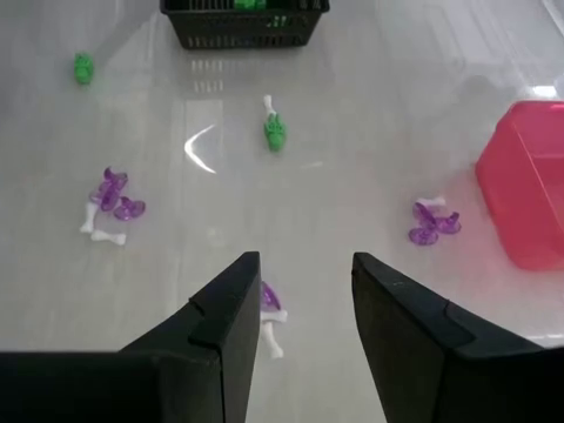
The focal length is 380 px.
Operator: what depth is the spot at <530, 183> at
Measure in m.
Robot: 0.276
Operator: What's nearer the camera in this picture, the spot at <410, 47> or the spot at <346, 402>?
Robot: spot at <346, 402>
Operator: So how far is the black basket seen at <246, 31> from the spot at <530, 183>? Measure in m.
Robot: 0.281
Operator: I want to know how far the spot at <234, 111> is from the spot at <185, 73>. Measure in m.
Robot: 0.068
Operator: Let me know the depth of the black basket seen at <246, 31>. Measure in m.
Robot: 0.371
Operator: From where this photo was taken, how far away is the spot at <143, 281>? Measure in m.
Robot: 0.276
